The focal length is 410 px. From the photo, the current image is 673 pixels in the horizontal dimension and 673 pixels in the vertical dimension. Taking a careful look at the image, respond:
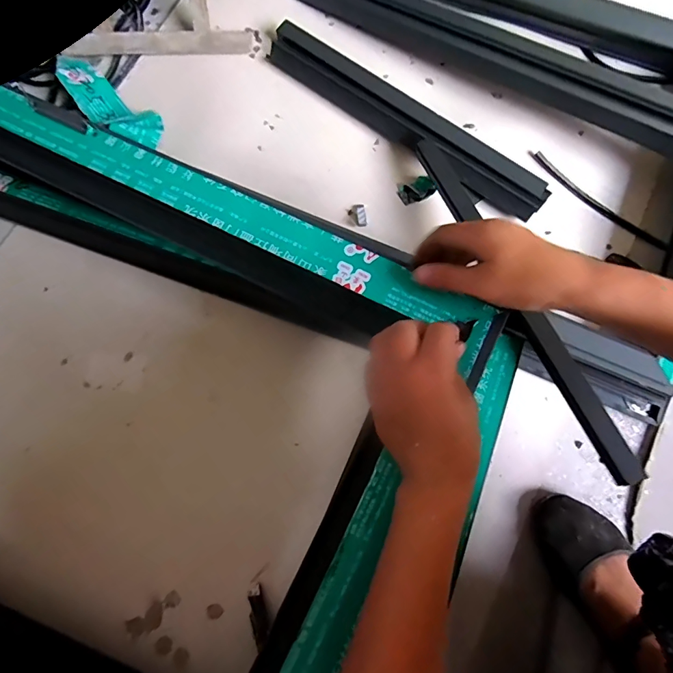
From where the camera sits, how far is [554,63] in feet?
1.882

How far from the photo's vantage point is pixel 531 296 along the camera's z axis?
0.301 meters

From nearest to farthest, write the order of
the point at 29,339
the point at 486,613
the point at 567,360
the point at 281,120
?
the point at 567,360
the point at 486,613
the point at 29,339
the point at 281,120

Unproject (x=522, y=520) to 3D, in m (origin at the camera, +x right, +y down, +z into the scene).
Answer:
(0.229, 0.227, 0.505)

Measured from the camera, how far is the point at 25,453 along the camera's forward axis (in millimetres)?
530

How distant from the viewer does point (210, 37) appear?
659 mm

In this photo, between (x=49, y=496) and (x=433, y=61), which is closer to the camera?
(x=49, y=496)

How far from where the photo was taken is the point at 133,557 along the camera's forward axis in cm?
50.0

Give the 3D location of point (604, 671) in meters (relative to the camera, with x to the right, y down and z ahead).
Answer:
(0.306, 0.383, 0.468)

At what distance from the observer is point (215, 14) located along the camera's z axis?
0.702m

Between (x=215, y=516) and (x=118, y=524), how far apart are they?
0.383 ft

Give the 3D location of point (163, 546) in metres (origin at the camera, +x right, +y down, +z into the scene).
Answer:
(-0.214, 0.259, 0.505)

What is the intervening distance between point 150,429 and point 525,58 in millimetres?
728

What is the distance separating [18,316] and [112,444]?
0.794ft

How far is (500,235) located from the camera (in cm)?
31.3

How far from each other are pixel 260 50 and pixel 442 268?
580 millimetres

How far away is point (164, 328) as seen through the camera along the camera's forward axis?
0.580m

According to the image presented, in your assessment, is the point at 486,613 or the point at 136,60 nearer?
the point at 486,613

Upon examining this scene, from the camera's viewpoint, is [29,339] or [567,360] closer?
[567,360]

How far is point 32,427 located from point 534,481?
65.5 centimetres

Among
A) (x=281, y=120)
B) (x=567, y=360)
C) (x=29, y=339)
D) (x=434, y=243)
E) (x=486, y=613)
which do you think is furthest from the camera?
(x=281, y=120)

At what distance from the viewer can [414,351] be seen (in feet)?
0.987

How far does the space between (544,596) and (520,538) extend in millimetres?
68
